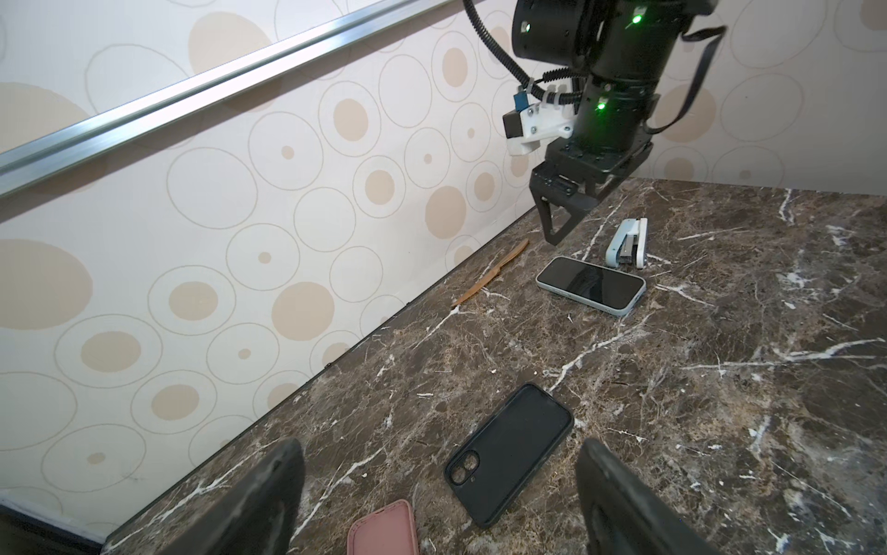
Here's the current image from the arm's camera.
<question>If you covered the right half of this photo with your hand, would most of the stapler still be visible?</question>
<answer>no</answer>
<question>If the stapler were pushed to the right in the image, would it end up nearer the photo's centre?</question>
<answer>no</answer>
